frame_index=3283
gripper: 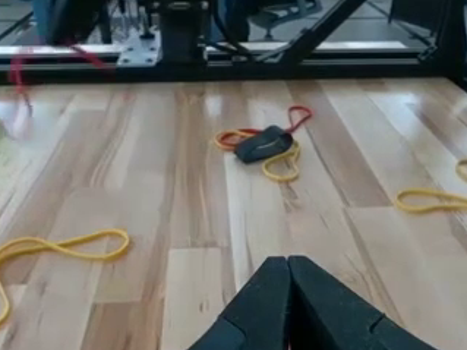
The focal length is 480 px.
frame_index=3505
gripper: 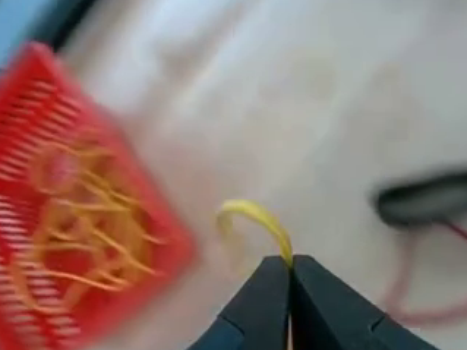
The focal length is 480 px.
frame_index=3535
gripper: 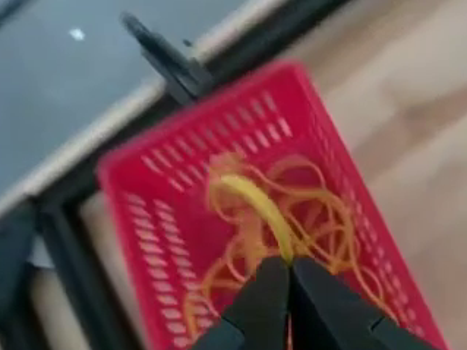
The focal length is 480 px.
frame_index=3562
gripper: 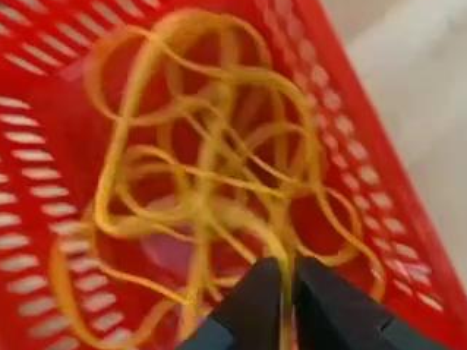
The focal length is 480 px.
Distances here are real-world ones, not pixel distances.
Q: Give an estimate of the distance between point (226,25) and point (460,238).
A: About 0.105 m, straight-line.
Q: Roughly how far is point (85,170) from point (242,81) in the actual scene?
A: They're about 0.066 m apart.
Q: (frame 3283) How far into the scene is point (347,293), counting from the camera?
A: 0.082 m, roughly.
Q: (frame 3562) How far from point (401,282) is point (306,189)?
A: Close to 0.041 m.
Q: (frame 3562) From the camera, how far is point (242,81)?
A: I'd say 0.161 m.
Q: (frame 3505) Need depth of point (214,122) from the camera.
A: It's roughly 0.283 m from the lens.
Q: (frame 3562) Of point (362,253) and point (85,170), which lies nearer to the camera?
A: It's point (362,253).
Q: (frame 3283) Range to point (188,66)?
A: Close to 0.624 m.
